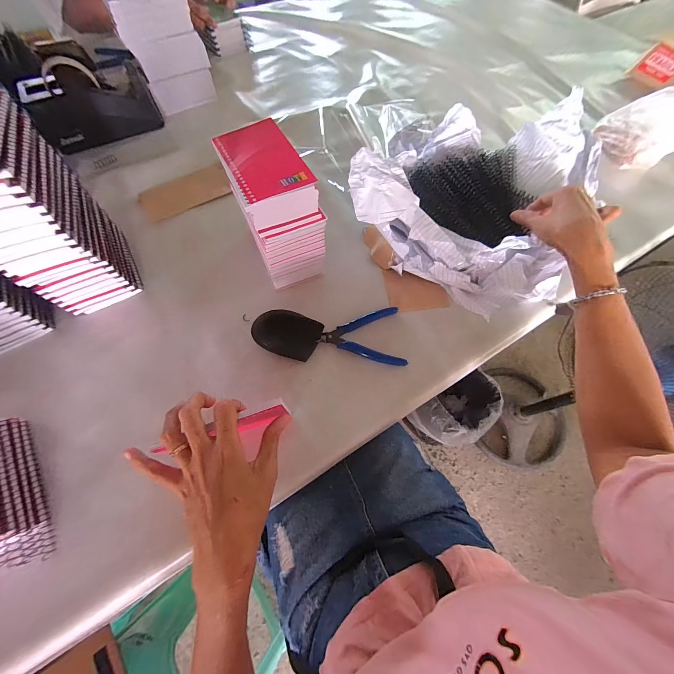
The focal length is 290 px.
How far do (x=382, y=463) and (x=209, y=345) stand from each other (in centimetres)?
34.2

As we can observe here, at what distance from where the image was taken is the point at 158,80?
22.29 inches

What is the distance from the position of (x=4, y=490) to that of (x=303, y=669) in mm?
401

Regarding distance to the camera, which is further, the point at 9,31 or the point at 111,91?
the point at 9,31

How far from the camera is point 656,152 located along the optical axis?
537mm

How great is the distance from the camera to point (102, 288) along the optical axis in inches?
15.76

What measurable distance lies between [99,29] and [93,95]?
1.424 feet

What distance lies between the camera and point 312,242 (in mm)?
384

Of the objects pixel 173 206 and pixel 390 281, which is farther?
pixel 173 206

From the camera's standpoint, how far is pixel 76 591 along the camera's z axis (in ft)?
0.95

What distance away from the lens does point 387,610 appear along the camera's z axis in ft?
1.05

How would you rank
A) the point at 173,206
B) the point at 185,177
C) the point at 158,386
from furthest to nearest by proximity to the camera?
the point at 185,177 > the point at 173,206 > the point at 158,386

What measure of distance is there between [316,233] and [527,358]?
1.21 metres

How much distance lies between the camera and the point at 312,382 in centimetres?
37.9

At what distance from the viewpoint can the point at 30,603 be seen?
0.28 meters

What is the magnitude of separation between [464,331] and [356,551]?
1.135 feet

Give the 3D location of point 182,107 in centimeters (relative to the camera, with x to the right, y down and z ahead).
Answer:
(-32.4, -48.1, 60.9)

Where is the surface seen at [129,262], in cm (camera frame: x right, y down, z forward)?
(-32.2, -11.6, 45.2)

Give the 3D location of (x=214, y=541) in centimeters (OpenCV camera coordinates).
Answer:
(-9.7, 16.2, 23.1)

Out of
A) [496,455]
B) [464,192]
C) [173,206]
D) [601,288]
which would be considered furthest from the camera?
[496,455]

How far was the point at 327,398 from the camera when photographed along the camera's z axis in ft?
1.21

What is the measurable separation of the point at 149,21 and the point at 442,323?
2.336ft

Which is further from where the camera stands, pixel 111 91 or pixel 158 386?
pixel 111 91
